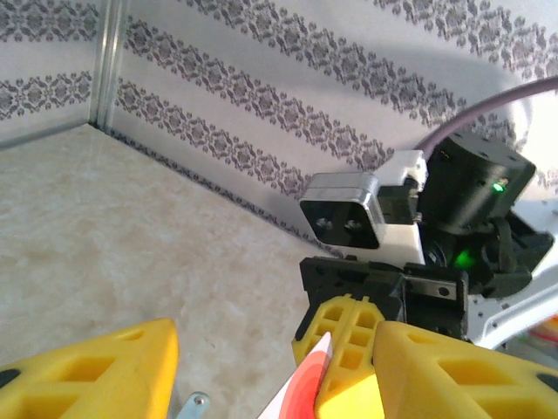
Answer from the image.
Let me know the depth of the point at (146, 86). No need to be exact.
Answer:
Depth: 0.76m.
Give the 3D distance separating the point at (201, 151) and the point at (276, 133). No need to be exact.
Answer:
About 0.19m.
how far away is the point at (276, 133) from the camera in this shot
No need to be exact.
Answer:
I'd estimate 0.72m.
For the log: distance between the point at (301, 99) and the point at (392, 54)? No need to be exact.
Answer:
I get 0.18m.
